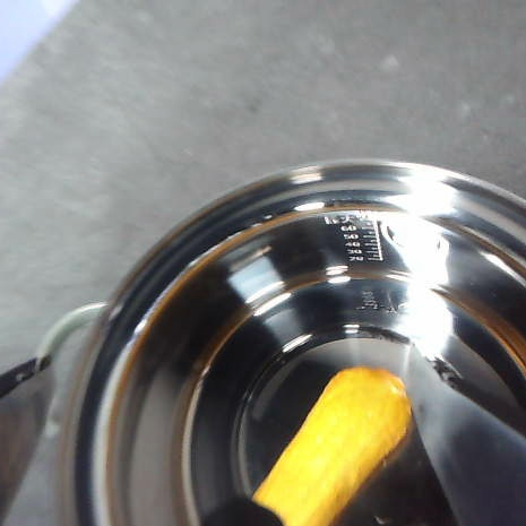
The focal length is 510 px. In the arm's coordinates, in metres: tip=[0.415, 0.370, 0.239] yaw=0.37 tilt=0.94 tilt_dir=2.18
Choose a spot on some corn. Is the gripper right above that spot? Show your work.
Corn: at (344, 448)
Where the gripper would land: (313, 457)
Error right in the image ≈ 0.014 m
Error up in the image ≈ 0.004 m
Image right, in the arm's axes = (cos(yaw), sin(yaw)) = (cos(0.37), sin(0.37)) = (0.932, 0.362)
Image up, in the arm's axes = (-sin(yaw), cos(yaw)) = (-0.362, 0.932)
Move = error right × image right + error up × image up = 0.014 × (0.932, 0.362) + 0.004 × (-0.362, 0.932) = (0.012, 0.009) m
Target = tip + move = (0.415, 0.370) + (0.012, 0.009) = (0.427, 0.379) m
Length of the move = √(0.012² + 0.009²) = 0.015 m
Lined up (within 0.02 m)? 0.015 < 0.02, so yes
